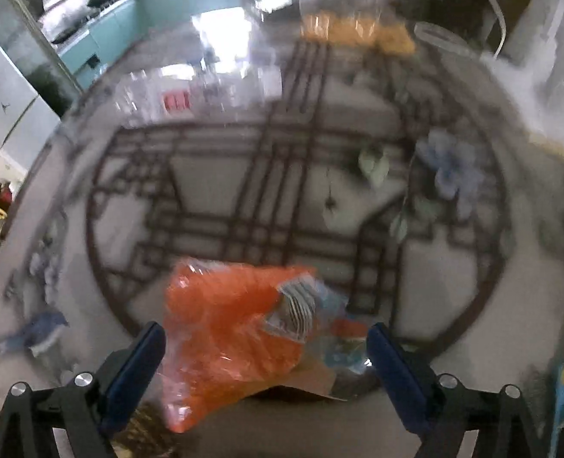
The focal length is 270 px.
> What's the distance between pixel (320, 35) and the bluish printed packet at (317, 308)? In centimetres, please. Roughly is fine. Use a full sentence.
The distance separating pixel (320, 35) and the bluish printed packet at (317, 308) is roughly 37 cm.
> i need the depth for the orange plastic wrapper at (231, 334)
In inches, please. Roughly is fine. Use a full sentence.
Along the camera's viewing axis, the orange plastic wrapper at (231, 334) is 4 in out.
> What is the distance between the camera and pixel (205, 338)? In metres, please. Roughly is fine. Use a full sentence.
Looking through the camera, pixel (205, 338) is about 0.11 m away.
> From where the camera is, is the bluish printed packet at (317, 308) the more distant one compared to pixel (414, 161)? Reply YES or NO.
NO
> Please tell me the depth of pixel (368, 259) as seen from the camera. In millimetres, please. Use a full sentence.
Pixel (368, 259) is at a depth of 169 mm.
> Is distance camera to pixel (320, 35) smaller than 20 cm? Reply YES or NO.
NO
